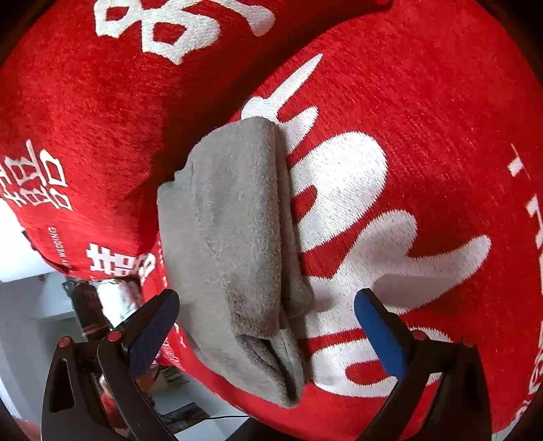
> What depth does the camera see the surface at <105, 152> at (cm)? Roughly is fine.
20 cm
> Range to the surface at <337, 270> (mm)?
144 mm
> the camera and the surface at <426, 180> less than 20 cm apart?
yes
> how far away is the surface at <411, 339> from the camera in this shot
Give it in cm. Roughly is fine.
6 cm
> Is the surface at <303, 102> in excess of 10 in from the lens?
no
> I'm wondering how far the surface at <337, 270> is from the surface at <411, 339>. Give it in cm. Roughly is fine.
8 cm
